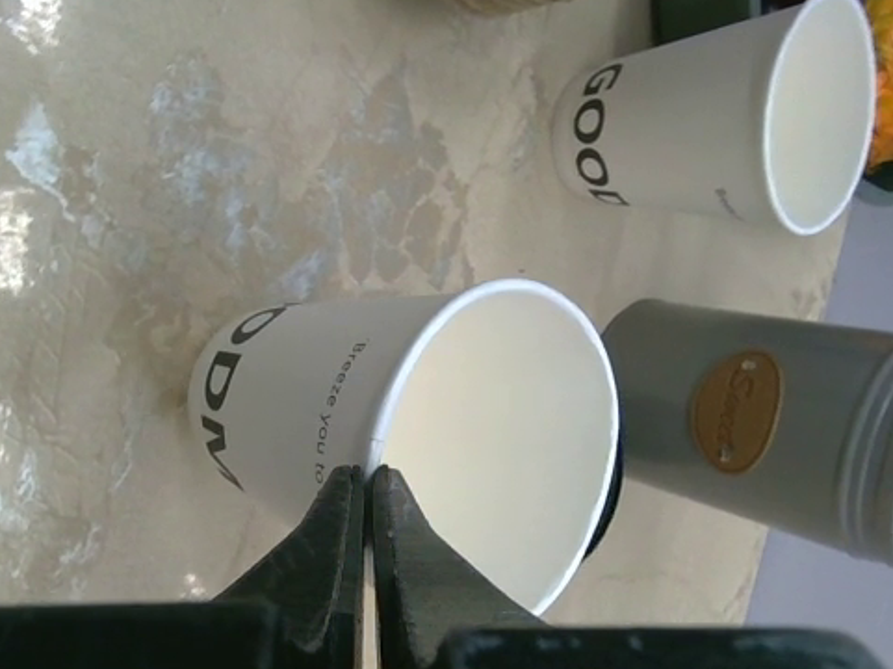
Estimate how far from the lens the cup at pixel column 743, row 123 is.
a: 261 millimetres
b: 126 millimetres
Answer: a
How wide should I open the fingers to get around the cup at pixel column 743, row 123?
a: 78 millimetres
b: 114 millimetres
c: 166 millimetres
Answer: a
